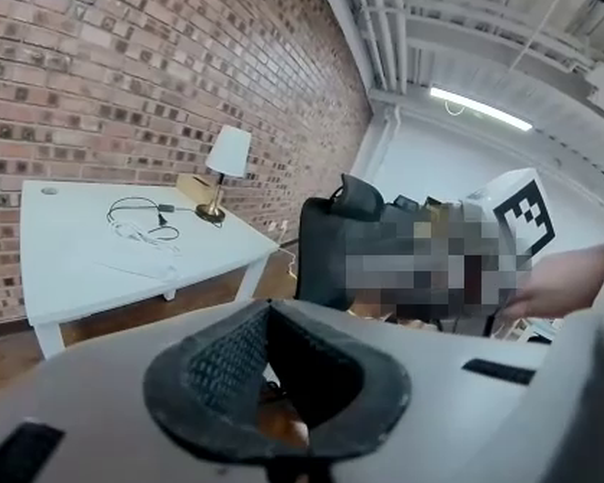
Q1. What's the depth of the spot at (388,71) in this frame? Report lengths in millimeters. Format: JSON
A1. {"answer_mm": 2057}

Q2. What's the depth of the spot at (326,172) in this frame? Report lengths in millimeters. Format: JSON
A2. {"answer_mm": 2705}

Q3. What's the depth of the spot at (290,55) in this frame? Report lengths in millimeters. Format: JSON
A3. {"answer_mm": 1091}

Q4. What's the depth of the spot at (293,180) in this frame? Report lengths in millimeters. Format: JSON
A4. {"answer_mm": 2024}

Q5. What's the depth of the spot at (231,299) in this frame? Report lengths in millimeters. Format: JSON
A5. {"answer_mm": 1576}

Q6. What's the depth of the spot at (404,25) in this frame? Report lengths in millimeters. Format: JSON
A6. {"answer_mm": 1210}

